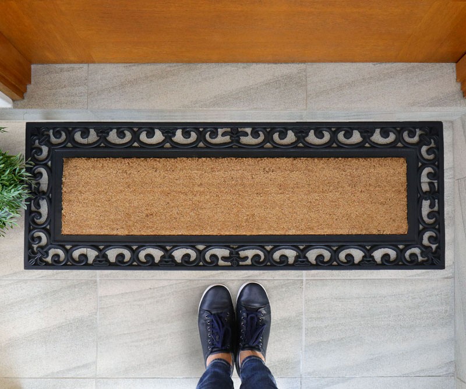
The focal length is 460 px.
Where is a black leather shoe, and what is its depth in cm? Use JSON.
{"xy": [252, 319], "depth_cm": 130.3}
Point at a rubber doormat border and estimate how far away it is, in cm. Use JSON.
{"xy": [237, 247], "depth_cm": 132.1}
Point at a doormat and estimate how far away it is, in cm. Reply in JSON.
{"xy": [234, 197], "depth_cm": 131.9}
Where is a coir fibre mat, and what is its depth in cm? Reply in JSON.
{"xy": [234, 197], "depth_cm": 131.8}
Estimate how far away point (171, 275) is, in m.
1.326
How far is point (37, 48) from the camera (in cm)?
121.3
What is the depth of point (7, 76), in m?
1.195
